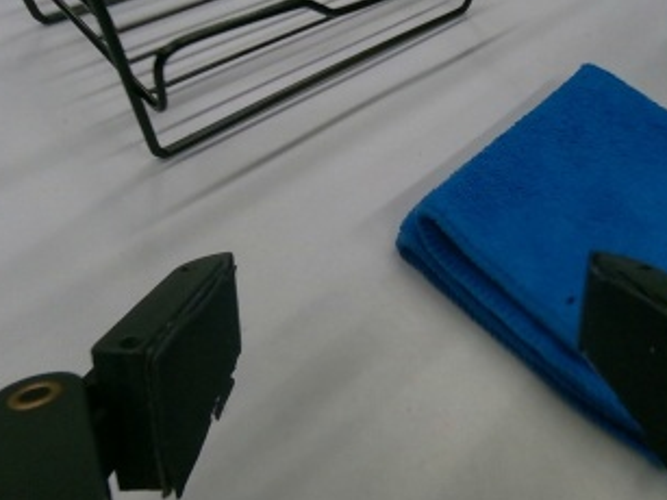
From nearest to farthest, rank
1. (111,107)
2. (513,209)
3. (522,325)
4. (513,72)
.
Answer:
1. (522,325)
2. (513,209)
3. (111,107)
4. (513,72)

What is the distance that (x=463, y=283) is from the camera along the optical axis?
0.537 ft

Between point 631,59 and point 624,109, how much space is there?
7.8 centimetres

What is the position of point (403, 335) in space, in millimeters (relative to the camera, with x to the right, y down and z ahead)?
(25, 30, 164)

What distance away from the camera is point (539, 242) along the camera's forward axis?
0.564 ft

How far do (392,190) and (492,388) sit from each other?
8.8 cm

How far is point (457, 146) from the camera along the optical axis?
0.215 meters

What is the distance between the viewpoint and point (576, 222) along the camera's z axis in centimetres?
18.1

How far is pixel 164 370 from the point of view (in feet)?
0.223

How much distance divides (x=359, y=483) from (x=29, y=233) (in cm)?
14.3

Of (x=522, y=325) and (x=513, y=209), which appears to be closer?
(x=522, y=325)

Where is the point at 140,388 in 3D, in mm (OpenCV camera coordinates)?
(-26, 19, 66)

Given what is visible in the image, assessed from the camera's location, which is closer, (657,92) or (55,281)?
(55,281)

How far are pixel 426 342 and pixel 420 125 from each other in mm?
108

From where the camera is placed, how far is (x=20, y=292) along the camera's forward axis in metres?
0.163

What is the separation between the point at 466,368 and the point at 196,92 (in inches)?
6.58

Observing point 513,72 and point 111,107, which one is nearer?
point 111,107

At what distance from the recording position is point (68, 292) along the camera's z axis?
0.538 feet

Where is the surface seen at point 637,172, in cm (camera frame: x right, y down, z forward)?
(13.3, -3.4, 19.7)

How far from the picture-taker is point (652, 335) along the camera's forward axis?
7.4 cm

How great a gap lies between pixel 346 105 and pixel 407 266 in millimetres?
89

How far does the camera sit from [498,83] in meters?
0.242

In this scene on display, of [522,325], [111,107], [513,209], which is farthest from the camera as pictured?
[111,107]
